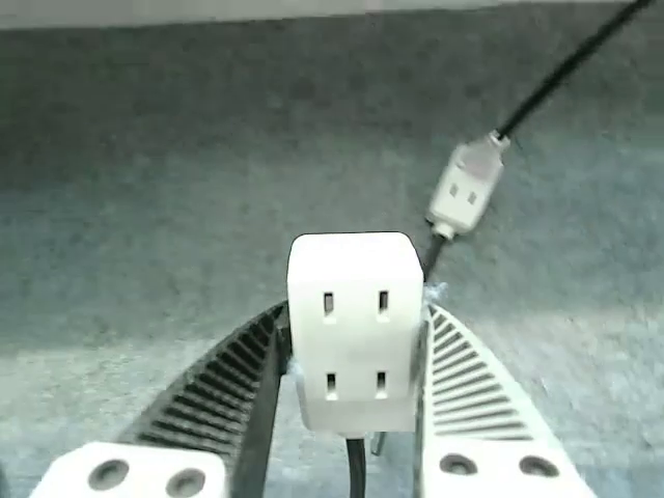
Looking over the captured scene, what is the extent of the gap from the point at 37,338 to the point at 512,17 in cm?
37.3

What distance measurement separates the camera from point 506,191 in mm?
299

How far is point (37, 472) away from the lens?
263 millimetres

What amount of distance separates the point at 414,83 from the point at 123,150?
0.651ft

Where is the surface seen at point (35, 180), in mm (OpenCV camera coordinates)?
(-193, -46, 305)

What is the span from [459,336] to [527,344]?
0.628ft

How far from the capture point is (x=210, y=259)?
0.290 m

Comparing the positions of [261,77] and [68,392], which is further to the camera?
[261,77]

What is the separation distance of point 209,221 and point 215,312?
2.29 inches

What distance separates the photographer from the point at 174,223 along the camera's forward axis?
29.7 cm

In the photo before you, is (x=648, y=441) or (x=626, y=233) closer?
(x=648, y=441)

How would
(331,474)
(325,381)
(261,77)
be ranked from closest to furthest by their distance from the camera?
(325,381) < (331,474) < (261,77)

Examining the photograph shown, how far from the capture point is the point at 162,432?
8.2 centimetres

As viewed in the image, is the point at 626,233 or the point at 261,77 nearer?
the point at 626,233

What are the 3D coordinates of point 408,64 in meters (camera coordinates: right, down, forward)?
(0.052, -0.127, 0.321)

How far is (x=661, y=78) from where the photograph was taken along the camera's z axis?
0.316 m

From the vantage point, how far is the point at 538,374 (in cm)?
27.2

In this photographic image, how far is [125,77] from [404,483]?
0.313m

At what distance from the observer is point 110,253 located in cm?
29.3

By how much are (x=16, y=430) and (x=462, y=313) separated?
10.52 inches

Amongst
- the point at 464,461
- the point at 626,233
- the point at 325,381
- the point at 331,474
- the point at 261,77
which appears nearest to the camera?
the point at 464,461

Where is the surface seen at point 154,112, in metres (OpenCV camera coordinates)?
(-0.120, -0.092, 0.315)

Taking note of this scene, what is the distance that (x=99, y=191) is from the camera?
30.3 centimetres
